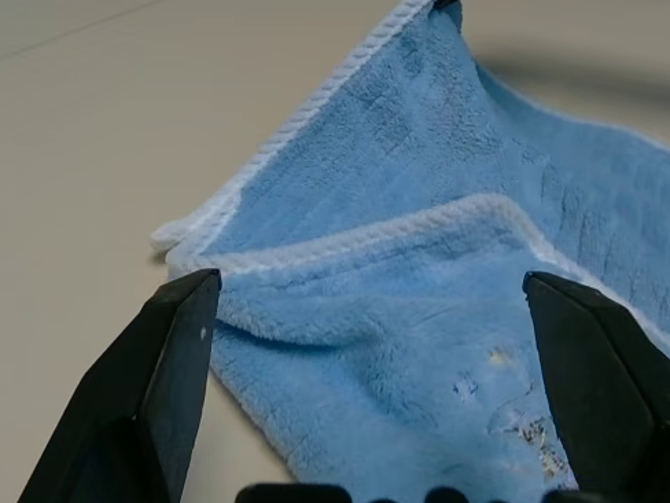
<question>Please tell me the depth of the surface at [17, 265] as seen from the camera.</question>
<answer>about 24 cm</answer>
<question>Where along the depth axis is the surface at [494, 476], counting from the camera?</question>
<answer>about 16 cm</answer>
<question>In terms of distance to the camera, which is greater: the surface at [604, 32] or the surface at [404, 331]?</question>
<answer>the surface at [604, 32]</answer>
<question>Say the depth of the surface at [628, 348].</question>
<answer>about 9 cm</answer>
